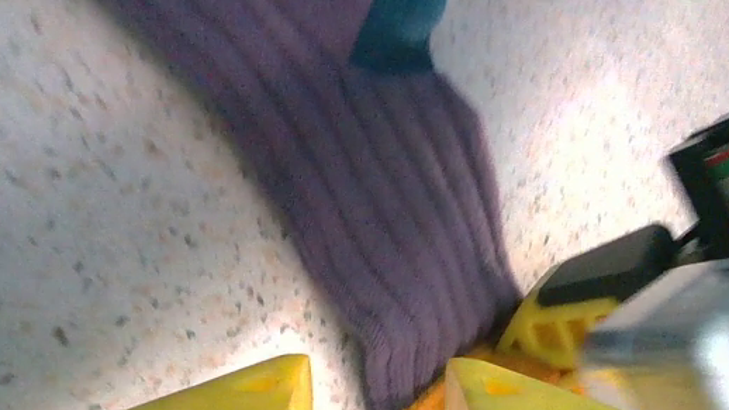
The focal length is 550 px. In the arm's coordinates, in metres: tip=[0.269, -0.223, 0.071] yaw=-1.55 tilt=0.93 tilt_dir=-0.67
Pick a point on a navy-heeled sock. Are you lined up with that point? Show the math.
Navy-heeled sock: pixel (344, 172)
Going straight down, the gripper lands at: (218, 354)
Gap right in the image ~ 0.036 m
Gap up in the image ~ 0.053 m
Image right, in the arm's axes = (cos(yaw), sin(yaw)) = (cos(-1.55), sin(-1.55)) = (0.021, -1.000)
Image up, in the arm's axes = (-sin(yaw), cos(yaw)) = (1.000, 0.021)
Move = gap right * image right + gap up * image up = 0.036 * (0.021, -1.000) + 0.053 * (1.000, 0.021) = (0.054, -0.035) m
New position = tip + move = (0.269, -0.223) + (0.054, -0.035) = (0.323, -0.258) m
Length of the move = sqrt(0.054**2 + (-0.035)**2) = 0.064 m
Lined up (within 0.02 m)? 0.064 >= 0.02, so no
